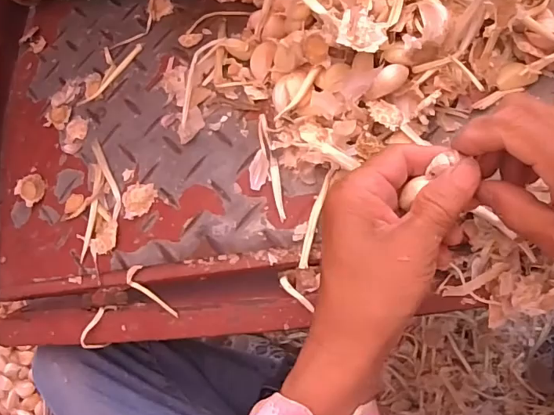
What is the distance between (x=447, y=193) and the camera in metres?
0.219

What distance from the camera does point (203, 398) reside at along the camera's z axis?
0.428 metres

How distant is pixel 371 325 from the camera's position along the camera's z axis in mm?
208

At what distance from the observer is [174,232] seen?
1.120 feet

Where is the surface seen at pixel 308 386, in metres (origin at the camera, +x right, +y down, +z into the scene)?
(0.013, 0.085, 0.217)

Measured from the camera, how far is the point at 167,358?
0.440 meters

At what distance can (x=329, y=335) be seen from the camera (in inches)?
8.53

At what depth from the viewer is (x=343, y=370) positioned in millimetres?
211

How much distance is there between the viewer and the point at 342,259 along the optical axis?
21.7 centimetres

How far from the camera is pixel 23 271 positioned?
37.2 centimetres

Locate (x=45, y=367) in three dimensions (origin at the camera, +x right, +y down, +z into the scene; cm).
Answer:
(-21.3, 13.5, 37.9)
